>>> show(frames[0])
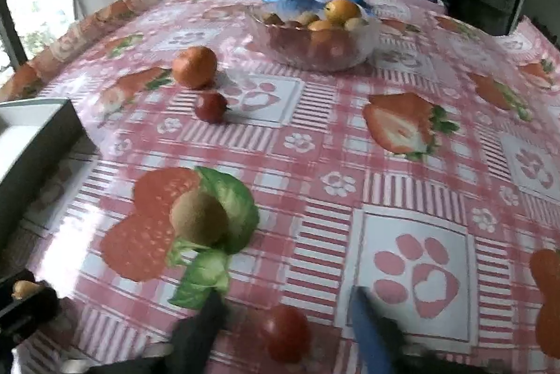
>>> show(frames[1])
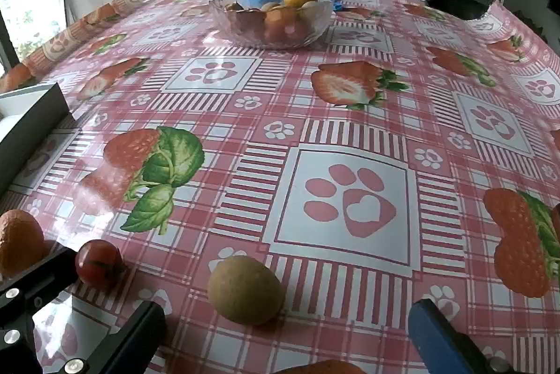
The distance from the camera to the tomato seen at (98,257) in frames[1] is 10.8 cm.
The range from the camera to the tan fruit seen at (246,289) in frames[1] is 9.8 cm.
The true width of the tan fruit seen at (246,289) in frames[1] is 3.0 cm.
